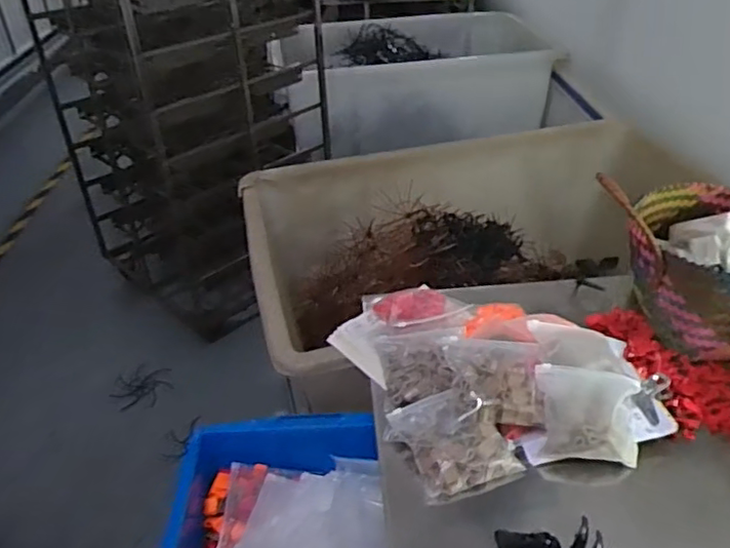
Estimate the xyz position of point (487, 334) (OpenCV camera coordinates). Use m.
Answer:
(0.206, 0.101, 1.050)

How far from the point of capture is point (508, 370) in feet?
2.951

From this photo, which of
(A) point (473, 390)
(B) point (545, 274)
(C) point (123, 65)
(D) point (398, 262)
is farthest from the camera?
(C) point (123, 65)

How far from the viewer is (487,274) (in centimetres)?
171.9

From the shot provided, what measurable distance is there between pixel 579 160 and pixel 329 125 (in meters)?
0.917

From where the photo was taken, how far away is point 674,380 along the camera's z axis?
954mm

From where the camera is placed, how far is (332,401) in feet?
6.324

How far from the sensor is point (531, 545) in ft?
2.183

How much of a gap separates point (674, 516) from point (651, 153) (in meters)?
1.421

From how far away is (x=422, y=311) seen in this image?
105.4cm

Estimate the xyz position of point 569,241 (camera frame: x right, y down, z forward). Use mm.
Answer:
(700, -110, 2126)

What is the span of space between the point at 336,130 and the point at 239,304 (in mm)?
762

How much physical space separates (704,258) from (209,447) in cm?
81.7

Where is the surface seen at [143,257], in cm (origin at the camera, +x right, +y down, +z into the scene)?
(-82.1, -6.3, 236.8)

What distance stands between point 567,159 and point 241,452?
141.8cm

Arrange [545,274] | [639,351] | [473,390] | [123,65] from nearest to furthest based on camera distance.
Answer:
[473,390]
[639,351]
[545,274]
[123,65]

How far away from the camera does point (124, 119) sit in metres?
2.454

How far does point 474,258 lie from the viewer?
166.1 cm

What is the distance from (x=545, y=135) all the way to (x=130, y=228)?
151.1cm

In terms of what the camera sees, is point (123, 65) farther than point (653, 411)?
Yes

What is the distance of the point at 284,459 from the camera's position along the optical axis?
108.8cm

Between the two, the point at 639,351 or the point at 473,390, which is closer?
the point at 473,390
